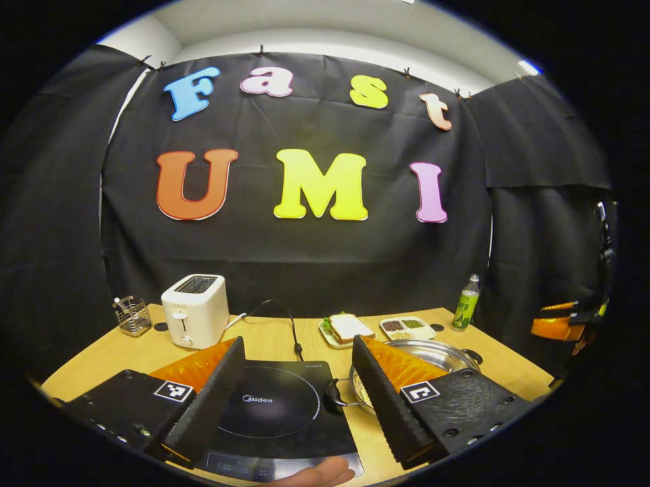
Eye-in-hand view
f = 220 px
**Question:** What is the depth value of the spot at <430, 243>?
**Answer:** Its depth is about 816 mm.

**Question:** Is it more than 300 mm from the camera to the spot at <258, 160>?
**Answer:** yes

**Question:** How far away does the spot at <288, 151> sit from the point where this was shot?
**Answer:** 711 mm or so.

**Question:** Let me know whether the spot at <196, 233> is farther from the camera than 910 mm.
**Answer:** no

